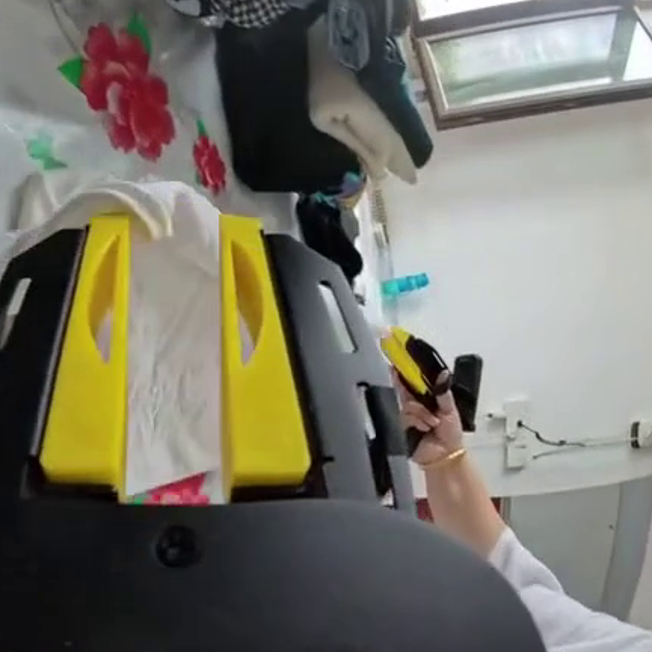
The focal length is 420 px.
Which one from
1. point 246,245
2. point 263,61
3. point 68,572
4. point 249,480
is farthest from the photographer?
point 263,61

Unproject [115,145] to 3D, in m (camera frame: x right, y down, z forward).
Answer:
(-0.167, -0.144, 0.292)

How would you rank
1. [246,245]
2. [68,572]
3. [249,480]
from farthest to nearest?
[246,245] > [249,480] > [68,572]

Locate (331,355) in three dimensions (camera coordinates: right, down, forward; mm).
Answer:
(1, 6, 89)

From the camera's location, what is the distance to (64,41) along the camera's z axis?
0.224 m

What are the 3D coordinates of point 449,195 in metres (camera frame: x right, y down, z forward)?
(0.652, -0.624, 2.118)

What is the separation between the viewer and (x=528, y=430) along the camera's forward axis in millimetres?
1900

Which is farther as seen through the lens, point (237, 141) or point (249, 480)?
point (237, 141)

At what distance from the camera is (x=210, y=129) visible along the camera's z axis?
0.463 m

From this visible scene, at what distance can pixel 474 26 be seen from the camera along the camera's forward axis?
1801mm

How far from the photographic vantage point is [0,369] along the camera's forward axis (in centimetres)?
6.3

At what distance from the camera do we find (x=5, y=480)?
0.053 m

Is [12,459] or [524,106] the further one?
[524,106]

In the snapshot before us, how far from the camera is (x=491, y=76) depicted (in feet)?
6.230

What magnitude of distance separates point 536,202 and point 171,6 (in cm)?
201.9

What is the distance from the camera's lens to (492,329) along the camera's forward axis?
2015 mm

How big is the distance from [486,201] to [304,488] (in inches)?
87.76

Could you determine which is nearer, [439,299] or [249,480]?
[249,480]

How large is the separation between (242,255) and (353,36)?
44.8cm

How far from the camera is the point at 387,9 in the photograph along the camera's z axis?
0.371 metres

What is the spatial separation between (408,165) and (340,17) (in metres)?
0.305

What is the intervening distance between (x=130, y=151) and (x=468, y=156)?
6.924 feet

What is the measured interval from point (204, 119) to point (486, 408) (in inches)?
74.02
